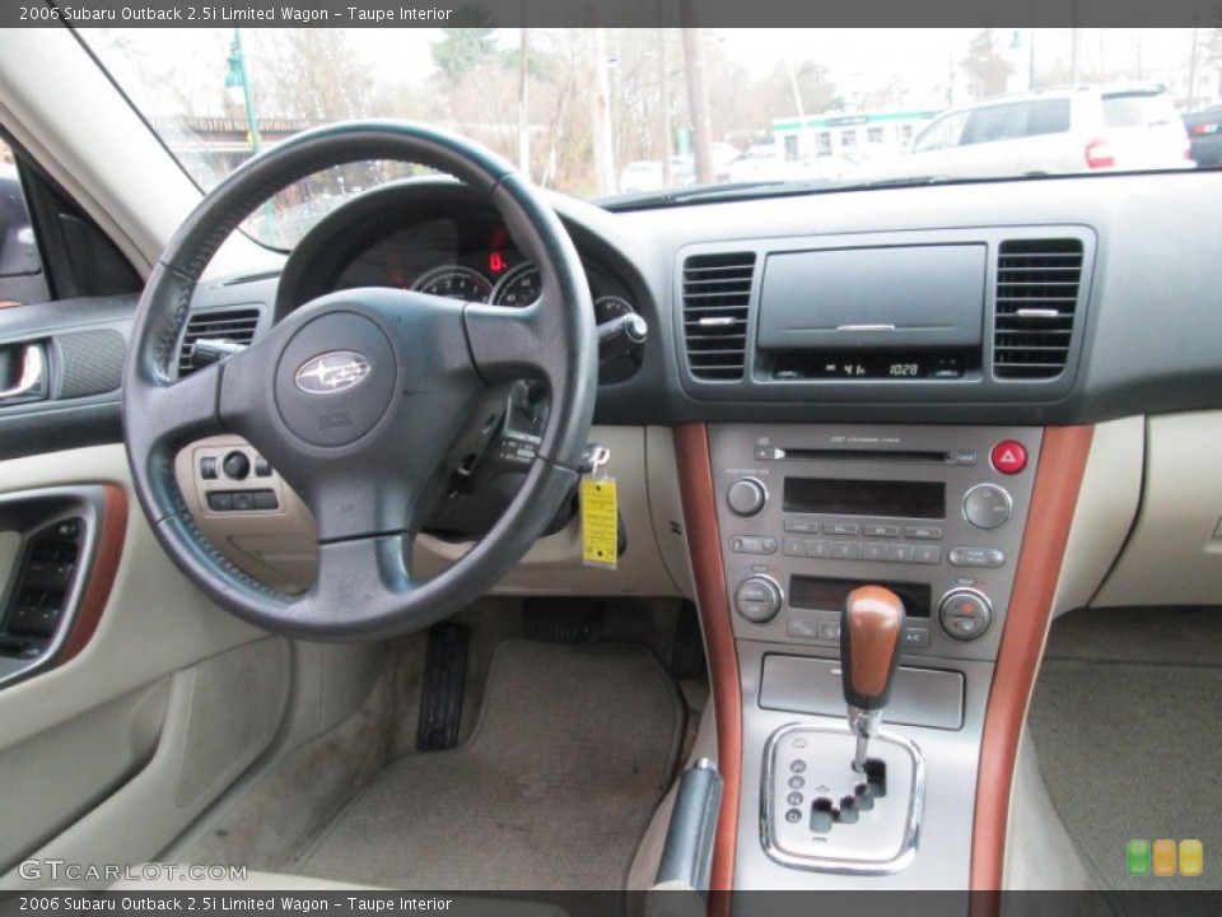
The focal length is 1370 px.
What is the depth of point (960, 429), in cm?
112.1
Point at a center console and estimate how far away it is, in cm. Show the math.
Pixel: (797, 619)
Endpoints: (847, 887), (881, 428)
Size in the image = sqrt((881 - 847)^2 + (887 - 428)^2) = 460 px
Actual size ≈ 39.1 cm
Distance = focal length * actual size / size in the image = 1370 * 39.1 / 460 = 116.5 cm
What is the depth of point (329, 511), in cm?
96.9
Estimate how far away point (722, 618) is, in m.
1.23
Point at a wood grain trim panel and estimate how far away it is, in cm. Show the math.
Pixel: (713, 637)
Endpoints: (694, 423), (732, 885)
Size in the image = sqrt((732 - 694)^2 + (885 - 423)^2) = 464 px
Actual size ≈ 41.4 cm
Distance = focal length * actual size / size in the image = 1370 * 41.4 / 464 = 122.2 cm
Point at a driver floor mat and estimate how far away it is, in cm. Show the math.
Pixel: (523, 781)
Endpoints: (302, 873), (676, 701)
Size in the image = sqrt((676 - 302)^2 + (873 - 701)^2) = 412 px
Actual size ≈ 46.8 cm
Distance = focal length * actual size / size in the image = 1370 * 46.8 / 412 = 155.6 cm
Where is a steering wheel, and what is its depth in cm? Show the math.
Pixel: (363, 396)
Endpoints: (218, 603), (516, 175)
Size in the image = sqrt((516 - 218)^2 + (603 - 175)^2) = 522 px
Actual size ≈ 36.9 cm
Distance = focal length * actual size / size in the image = 1370 * 36.9 / 522 = 96.8 cm
